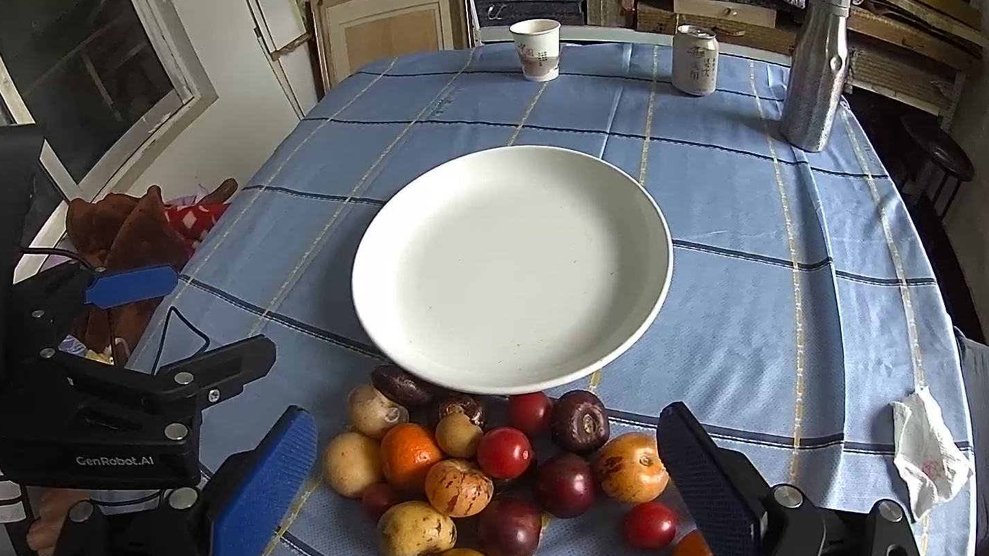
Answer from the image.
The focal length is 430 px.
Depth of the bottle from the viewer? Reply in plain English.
The z-distance from the camera to the bottle is 32.6 cm.
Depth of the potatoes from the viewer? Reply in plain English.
The z-distance from the camera to the potatoes is 20.4 cm.
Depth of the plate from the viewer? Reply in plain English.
The z-distance from the camera to the plate is 35.4 cm.
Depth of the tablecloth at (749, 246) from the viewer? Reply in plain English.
The z-distance from the camera to the tablecloth is 33.3 cm.
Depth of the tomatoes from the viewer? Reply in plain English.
The z-distance from the camera to the tomatoes is 22.2 cm.
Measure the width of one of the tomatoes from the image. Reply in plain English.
One of the tomatoes has a width of 3.2 cm.
